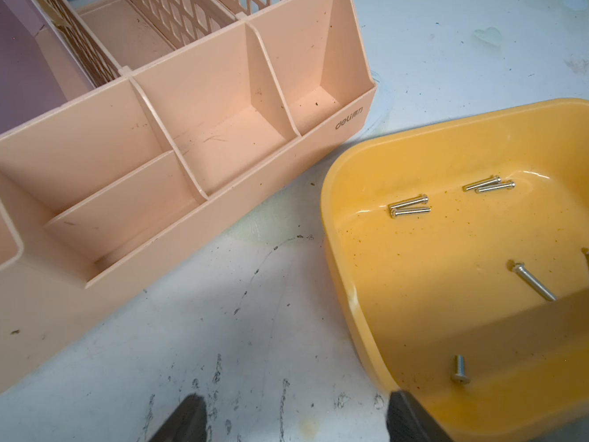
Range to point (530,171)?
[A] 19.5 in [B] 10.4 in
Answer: B
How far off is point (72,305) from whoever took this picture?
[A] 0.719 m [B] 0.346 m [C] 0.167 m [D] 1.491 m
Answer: C
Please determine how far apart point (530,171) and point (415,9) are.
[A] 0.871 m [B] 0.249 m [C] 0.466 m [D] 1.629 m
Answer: B
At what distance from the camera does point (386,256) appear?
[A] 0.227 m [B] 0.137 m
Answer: A
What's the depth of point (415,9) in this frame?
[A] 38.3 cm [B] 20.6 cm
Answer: A
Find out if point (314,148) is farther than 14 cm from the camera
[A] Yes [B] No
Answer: A
